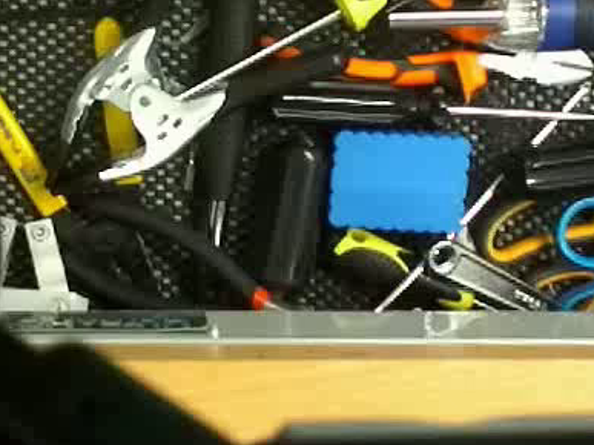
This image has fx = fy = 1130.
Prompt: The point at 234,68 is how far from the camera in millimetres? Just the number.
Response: 559

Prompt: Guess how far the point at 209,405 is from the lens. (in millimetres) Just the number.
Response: 84

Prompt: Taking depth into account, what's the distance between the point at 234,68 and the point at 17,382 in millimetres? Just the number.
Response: 474

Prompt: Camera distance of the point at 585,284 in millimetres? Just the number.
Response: 642

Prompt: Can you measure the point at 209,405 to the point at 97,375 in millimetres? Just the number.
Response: 11

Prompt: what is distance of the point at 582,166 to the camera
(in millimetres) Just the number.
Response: 618

